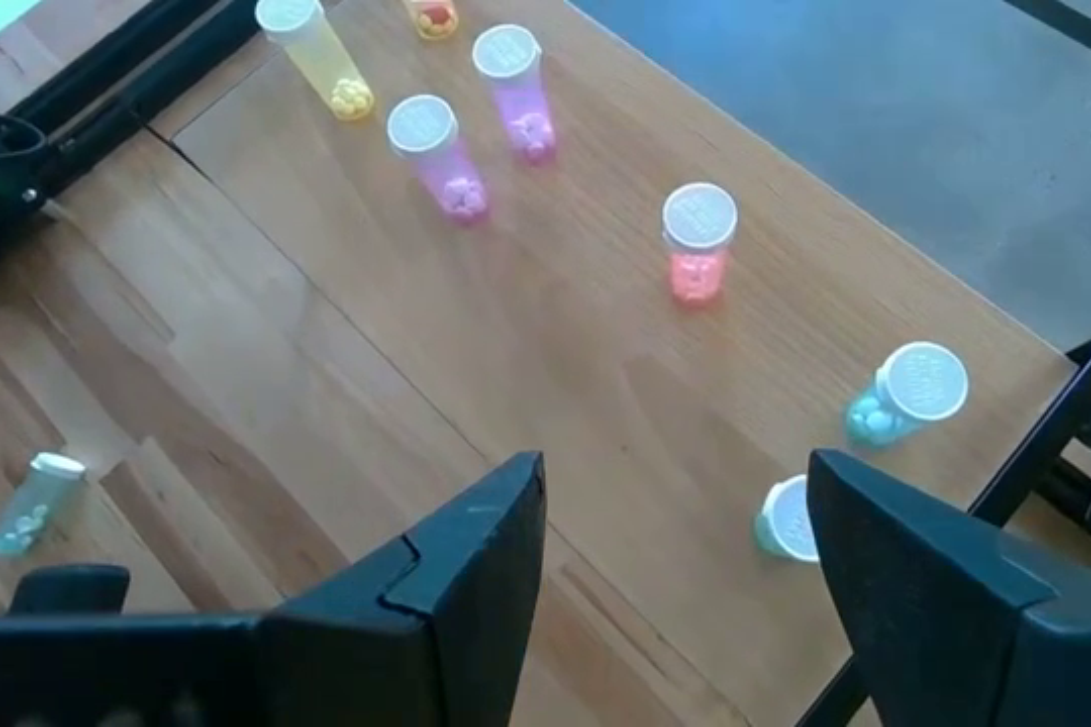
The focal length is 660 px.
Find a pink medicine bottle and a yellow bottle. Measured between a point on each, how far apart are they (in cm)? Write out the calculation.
Pink medicine bottle: pixel (425, 140), depth ≈ 25.1 cm
Yellow bottle: pixel (310, 29), depth ≈ 27.6 cm
Difference across the image ≈ 8.0 cm
Depth difference = 27.6 − 25.1 = 2.5 cm
Total distance = √(difference across the image² + depth difference²) = √(8.0² + 2.5²) = 8.4 cm
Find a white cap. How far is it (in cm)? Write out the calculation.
Position in the image: (924, 384)
Opposite edges: (891, 353), (959, 407)
Apparent span = √((959 − 891)² + (407 − 353)²) = 87 px
Physical span ≈ 2.7 cm
Distance = focal length × physical span / apparent span = 660 × 2.7 / 87 = 20.5 cm
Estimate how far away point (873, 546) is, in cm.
8.4
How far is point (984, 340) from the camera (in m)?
0.276
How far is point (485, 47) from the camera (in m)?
0.262
